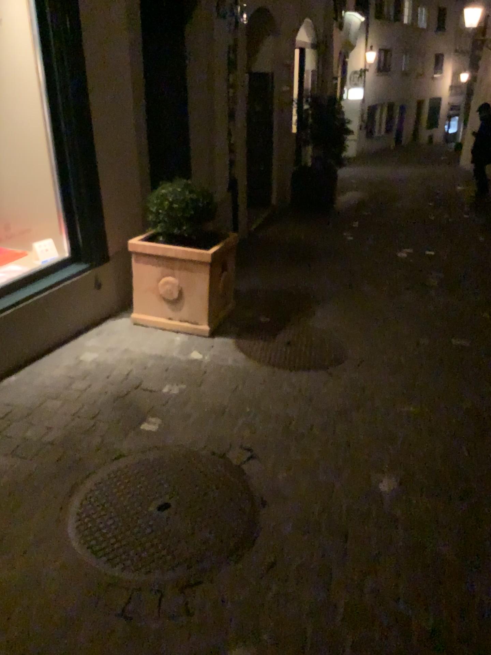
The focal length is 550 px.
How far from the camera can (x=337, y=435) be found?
2494 millimetres

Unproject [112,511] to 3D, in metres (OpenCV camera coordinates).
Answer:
(-0.48, 0.70, 2.00)

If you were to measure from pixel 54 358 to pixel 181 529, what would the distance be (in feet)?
5.07

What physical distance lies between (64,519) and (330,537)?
94 centimetres

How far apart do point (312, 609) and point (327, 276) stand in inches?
136

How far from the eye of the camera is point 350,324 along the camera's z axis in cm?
377

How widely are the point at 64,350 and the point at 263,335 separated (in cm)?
123

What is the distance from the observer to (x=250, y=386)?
290cm

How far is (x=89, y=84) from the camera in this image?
3297 millimetres

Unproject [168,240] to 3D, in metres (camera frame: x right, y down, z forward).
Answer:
(-0.47, -0.49, 3.38)

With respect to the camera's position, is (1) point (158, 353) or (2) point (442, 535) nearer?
(2) point (442, 535)

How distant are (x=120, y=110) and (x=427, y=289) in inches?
109

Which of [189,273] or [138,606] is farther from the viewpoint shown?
[189,273]

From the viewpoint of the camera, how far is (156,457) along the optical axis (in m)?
2.31

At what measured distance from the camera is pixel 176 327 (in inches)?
137

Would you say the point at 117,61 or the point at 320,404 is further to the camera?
the point at 117,61

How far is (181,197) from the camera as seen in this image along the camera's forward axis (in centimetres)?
338

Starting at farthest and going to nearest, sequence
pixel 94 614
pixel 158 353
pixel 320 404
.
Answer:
pixel 158 353, pixel 320 404, pixel 94 614

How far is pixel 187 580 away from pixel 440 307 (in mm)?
3115

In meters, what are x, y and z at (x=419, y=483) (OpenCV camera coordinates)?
(0.69, 0.65, 2.18)

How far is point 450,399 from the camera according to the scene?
2834mm

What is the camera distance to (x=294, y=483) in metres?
2.17

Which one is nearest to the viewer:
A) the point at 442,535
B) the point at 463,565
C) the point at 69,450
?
the point at 463,565
